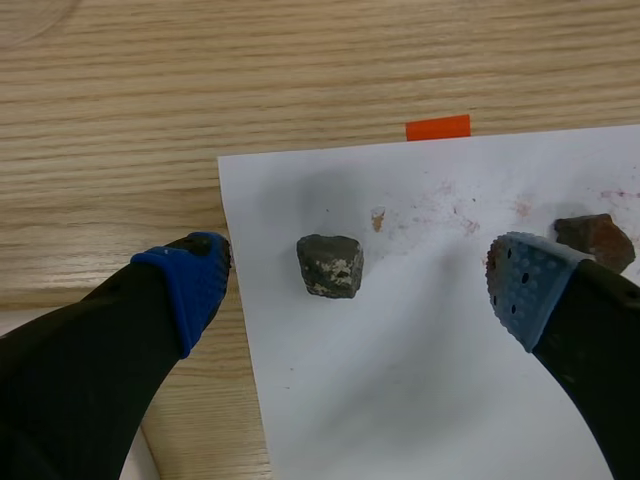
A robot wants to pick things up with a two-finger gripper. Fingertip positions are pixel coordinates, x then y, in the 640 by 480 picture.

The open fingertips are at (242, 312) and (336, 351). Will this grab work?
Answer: No

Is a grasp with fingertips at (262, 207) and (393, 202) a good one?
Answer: No

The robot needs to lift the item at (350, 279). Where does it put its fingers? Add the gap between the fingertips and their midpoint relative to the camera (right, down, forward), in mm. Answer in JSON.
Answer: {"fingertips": [[265, 258], [390, 258]], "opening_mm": 43, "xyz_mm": [2, 4, 135]}

